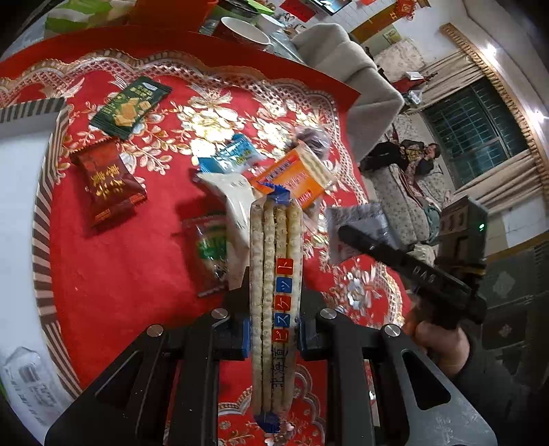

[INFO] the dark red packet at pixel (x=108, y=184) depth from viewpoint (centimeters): 12
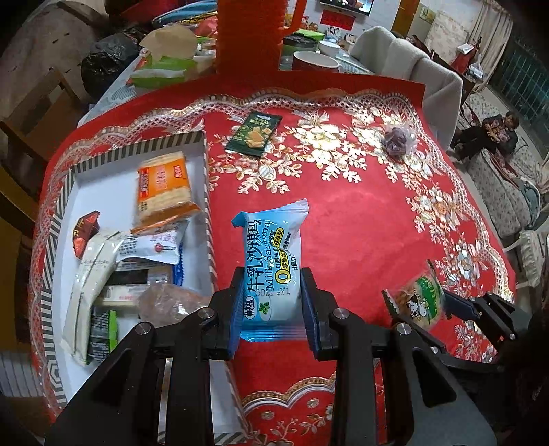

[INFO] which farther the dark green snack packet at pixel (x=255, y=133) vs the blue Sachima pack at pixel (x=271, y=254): dark green snack packet
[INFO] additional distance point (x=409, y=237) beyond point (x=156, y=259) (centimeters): 8
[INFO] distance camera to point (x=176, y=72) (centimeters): 27
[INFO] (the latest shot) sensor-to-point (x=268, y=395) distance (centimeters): 15
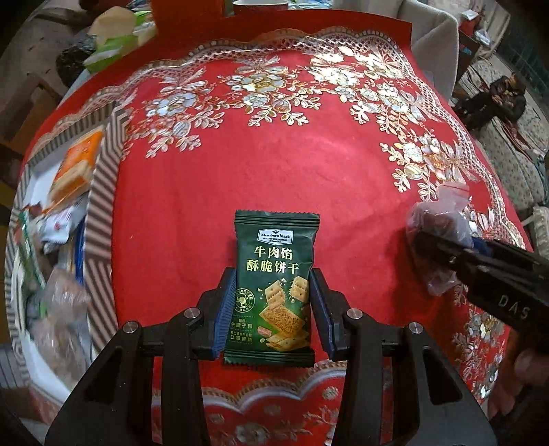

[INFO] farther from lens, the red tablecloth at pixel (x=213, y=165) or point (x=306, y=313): red tablecloth at pixel (x=213, y=165)
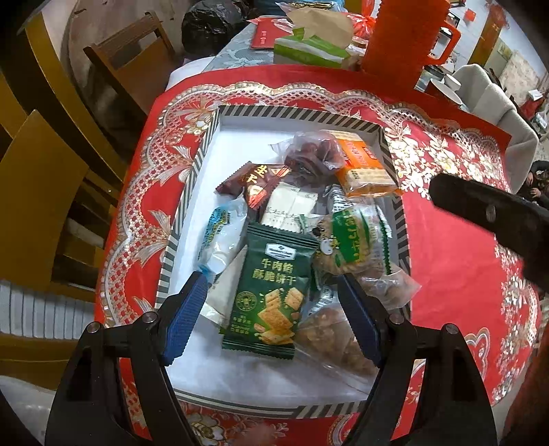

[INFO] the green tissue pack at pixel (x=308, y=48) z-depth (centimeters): 29
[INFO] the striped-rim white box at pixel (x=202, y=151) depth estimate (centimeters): 22
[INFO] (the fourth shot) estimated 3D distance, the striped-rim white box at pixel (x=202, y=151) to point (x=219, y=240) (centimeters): 11
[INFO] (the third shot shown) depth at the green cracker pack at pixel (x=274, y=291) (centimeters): 11
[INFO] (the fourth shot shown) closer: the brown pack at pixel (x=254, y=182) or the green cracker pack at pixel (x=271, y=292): green cracker pack
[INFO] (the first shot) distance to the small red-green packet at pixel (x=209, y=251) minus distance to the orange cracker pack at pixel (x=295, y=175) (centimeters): -6
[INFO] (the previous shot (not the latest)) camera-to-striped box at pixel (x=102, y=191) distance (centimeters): 14
